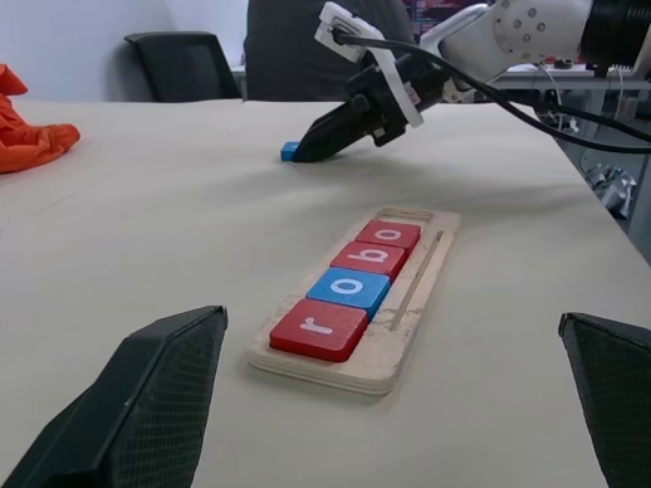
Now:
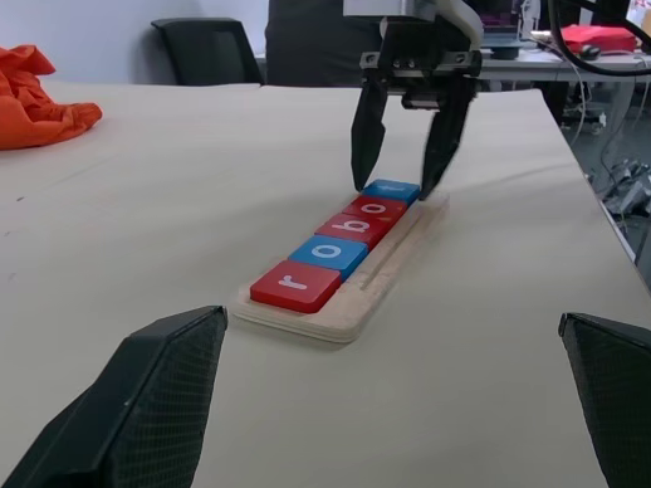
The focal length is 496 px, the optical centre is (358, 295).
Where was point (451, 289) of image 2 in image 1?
[483, 324]
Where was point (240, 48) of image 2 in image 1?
[216, 62]
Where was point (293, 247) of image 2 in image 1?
[309, 282]
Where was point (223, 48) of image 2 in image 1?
[198, 62]
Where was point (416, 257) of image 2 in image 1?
[439, 287]
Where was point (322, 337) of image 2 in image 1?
[355, 388]
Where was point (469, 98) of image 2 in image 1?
moved
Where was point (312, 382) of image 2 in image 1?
[353, 445]
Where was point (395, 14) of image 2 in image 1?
moved
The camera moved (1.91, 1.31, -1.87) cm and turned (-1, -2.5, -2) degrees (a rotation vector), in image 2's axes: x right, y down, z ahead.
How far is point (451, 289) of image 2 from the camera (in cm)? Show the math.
Match in image 1: (483, 324)
Lens distortion: small
Corrected for the turn = (483, 324) rotated by (1, 2.5, 2) degrees = (505, 320)
Parallax in x = 505 - 451 = 54 px
Pixels from centre = 505 - 358 = 147 px
Depth = (focal length · move right - pixels from centre · move ahead) / parallax = (496 · 1.91 - 147 · (-1.87)) / 54 = (947.36 - (-274.89)) / 54 = 1222.25 / 54 = 22.6 cm
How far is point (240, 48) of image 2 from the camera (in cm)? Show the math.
Match in image 1: (216, 62)
Lens distortion: small
Corrected for the turn = (216, 62) rotated by (1, 2.5, 2) degrees = (246, 50)
Parallax in x = 246 - 240 = 6 px, too small to triangulate
Depth by eye ≈ 116.1 cm
